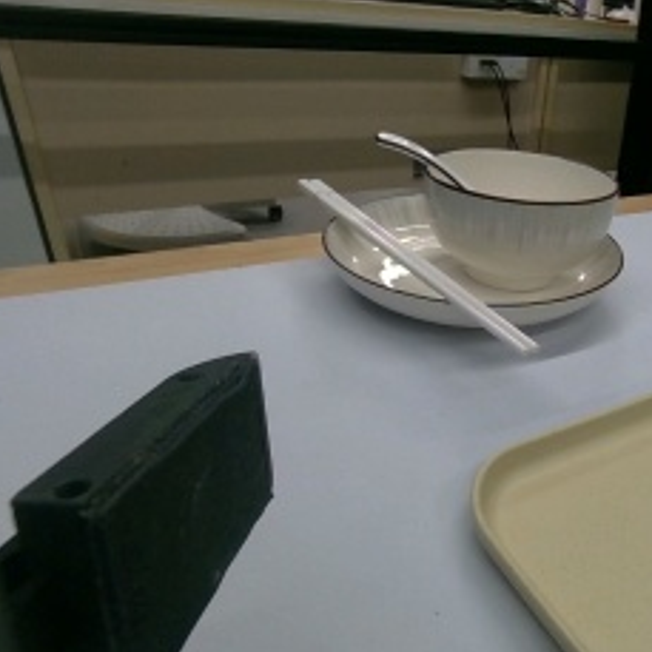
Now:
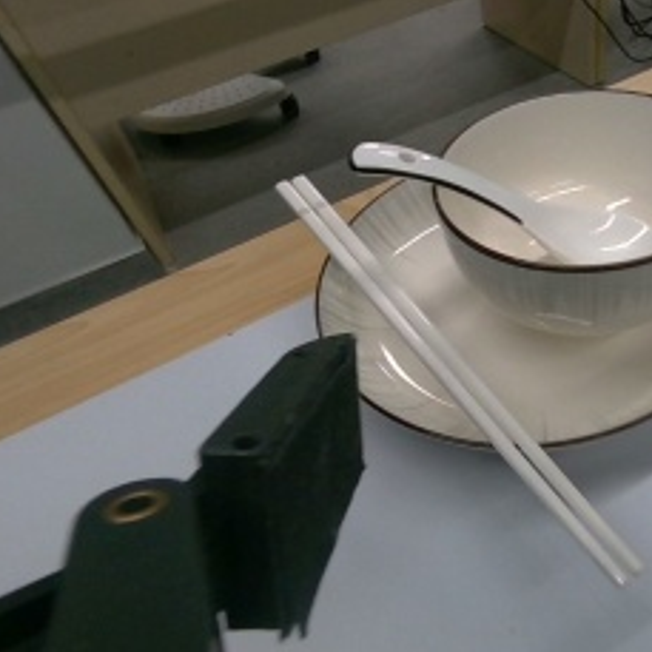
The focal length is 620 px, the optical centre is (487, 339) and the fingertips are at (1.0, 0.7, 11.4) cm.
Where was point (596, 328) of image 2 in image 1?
[519, 259]
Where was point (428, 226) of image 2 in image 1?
[404, 227]
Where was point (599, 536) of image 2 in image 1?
[514, 338]
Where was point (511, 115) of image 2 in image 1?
[477, 155]
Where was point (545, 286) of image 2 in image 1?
[491, 216]
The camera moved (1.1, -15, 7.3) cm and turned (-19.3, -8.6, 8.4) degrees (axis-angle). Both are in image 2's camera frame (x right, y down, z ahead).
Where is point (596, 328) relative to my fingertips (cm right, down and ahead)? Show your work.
Same point in image 1: (519, 259)
Lens distortion: small
Corrected for the turn = (519, 259) rotated by (19.3, 8.6, -8.4) degrees = (593, 12)
Disparity in y = 12 - 328 = -316 px
Pixels from centre = 12 - 339 = -327 px
Depth = (focal length · move down - pixels from centre · move ahead) / disparity = (620 · (-15) - (-327) · 7.3) / (-316) = (-9300 - (-2387.1)) / (-316) = -6912.9 / (-316) = 21.9 cm
Right of the camera = (x - centre x) · depth / focal length = (596 - 487) · 21.9 / 620 = 3.9 cm
Down from the camera = (y - centre y) · depth / focal length = (328 - 339) · 21.9 / 620 = -0.4 cm
Offset = (right, down, depth) - fingertips = (3.9, -0.4, 21.9) - (1.0, 0.7, 11.4) = (2.9, -1.1, 10.5) cm
Is that point where the fingertips would close? no
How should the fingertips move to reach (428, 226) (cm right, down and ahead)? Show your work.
Same point in image 1: (404, 227)
Lens distortion: small
Corrected for the turn = (404, 227) rotated by (19.3, 8.6, -8.4) degrees = (460, 0)
Disparity in y = 0 - 226 = -226 px
Pixels from centre = 0 - 339 = -339 px
Depth = (focal length · move down - pixels from centre · move ahead) / disparity = (620 · (-15) - (-339) · 7.3) / (-226) = (-9300 - (-2474.7)) / (-226) = -6825.3 / (-226) = 30.2 cm
Right of the camera = (x - centre x) · depth / focal length = (428 - 487) · 30.2 / 620 = -2.9 cm
Down from the camera = (y - centre y) · depth / focal length = (226 - 339) · 30.2 / 620 = -5.5 cm
Offset = (right, down, depth) - fingertips = (-2.9, -5.5, 30.2) - (1.0, 0.7, 11.4) = (-3.9, -6.2, 18.8) cm
Is that point where the fingertips would close? no
